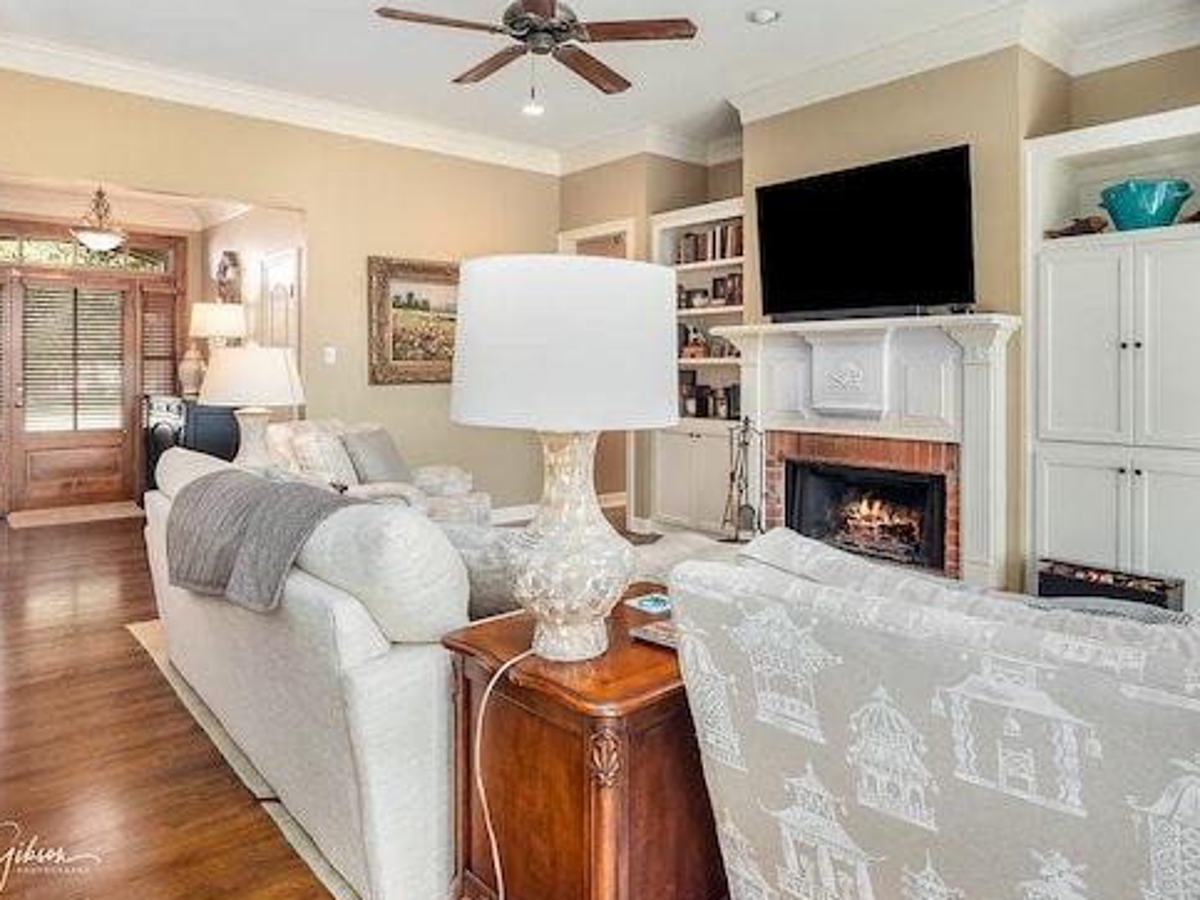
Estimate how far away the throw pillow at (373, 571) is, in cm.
176.9
